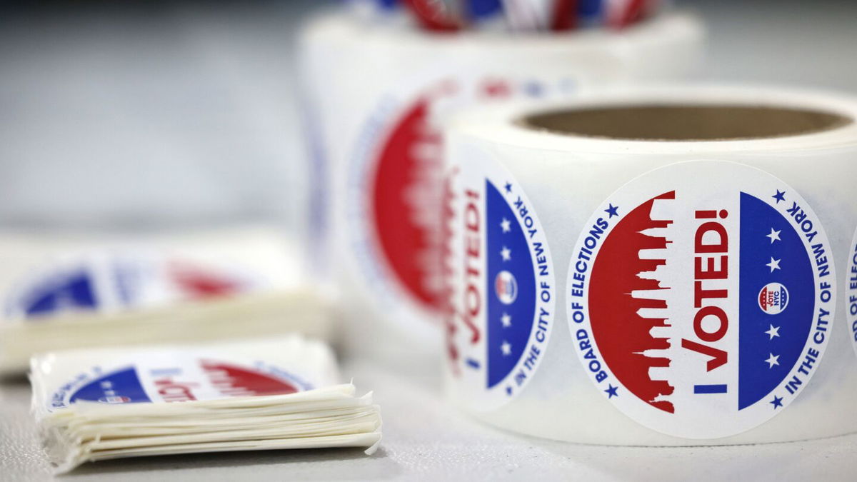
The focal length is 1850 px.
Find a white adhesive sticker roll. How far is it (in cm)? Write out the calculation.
Pixel: (403, 140)
Endpoints: (314, 233), (678, 13)
Apparent size = sqrt((678 - 314)**2 + (233 - 13)**2) = 425 px
Real size ~ 9.5 cm
Distance = focal length * real size / apparent size = 1850 * 9.5 / 425 = 41.4 cm
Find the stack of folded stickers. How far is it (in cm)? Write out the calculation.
Pixel: (196, 400)
Endpoints: (33, 402), (370, 397)
Apparent size = sqrt((370 - 33)**2 + (402 - 397)**2) = 337 px
Real size ~ 6.2 cm
Distance = focal length * real size / apparent size = 1850 * 6.2 / 337 = 34.0 cm
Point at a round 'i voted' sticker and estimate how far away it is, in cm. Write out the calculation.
Pixel: (703, 298)
Endpoints: (656, 429), (746, 166)
Apparent size = sqrt((746 - 656)**2 + (429 - 166)**2) = 278 px
Real size ~ 5.0 cm
Distance = focal length * real size / apparent size = 1850 * 5.0 / 278 = 33.3 cm
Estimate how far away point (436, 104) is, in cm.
40.6
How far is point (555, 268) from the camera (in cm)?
34.0
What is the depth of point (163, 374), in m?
0.361
